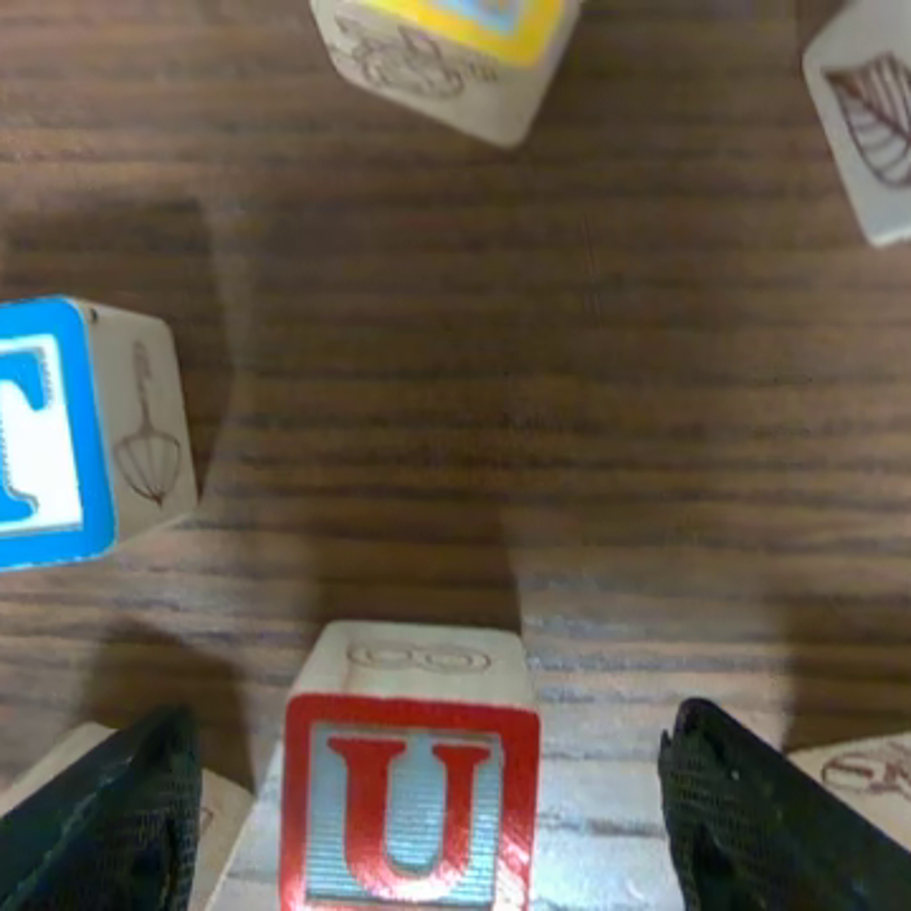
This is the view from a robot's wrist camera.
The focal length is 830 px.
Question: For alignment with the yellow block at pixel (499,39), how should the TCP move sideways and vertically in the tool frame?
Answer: Shift it 0.009 metres to the right and 0.074 metres up.

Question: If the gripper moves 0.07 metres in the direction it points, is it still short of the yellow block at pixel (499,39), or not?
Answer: no

